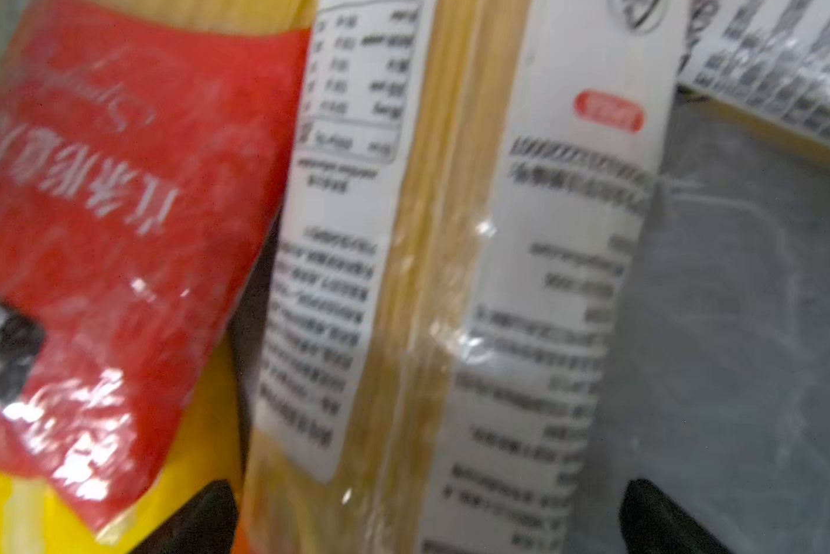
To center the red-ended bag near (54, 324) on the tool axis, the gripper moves 0.07 m to the left and 0.04 m up.
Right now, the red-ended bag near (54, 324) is 0.09 m from the gripper tips.
